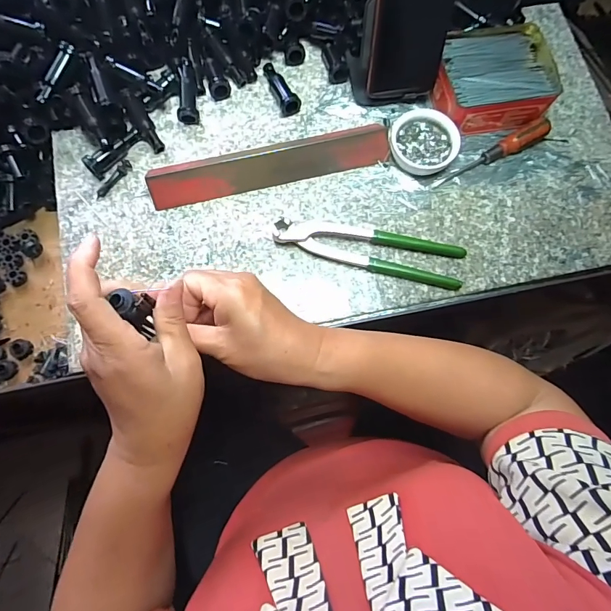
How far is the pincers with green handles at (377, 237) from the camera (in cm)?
42.3
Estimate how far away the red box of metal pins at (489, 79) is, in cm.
45.9
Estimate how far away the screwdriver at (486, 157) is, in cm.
45.0
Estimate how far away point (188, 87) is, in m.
0.442
